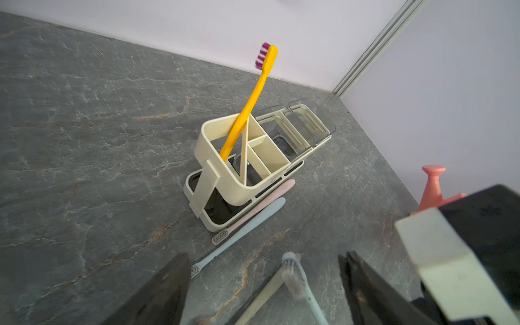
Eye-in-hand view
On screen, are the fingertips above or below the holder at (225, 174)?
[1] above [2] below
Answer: [2]
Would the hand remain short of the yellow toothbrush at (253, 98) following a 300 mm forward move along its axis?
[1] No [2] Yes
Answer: [1]
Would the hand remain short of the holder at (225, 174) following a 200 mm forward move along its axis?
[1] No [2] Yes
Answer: [1]
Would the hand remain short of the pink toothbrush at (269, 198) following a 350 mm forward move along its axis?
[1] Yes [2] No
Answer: [2]
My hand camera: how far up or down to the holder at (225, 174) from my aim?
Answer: Up 3 mm
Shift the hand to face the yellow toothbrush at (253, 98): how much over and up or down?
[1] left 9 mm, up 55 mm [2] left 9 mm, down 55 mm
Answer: [1]
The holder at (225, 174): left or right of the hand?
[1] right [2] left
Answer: [2]
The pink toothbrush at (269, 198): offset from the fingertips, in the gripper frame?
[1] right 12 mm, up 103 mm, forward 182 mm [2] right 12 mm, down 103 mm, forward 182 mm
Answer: [2]
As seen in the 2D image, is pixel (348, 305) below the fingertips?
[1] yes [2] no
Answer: [1]
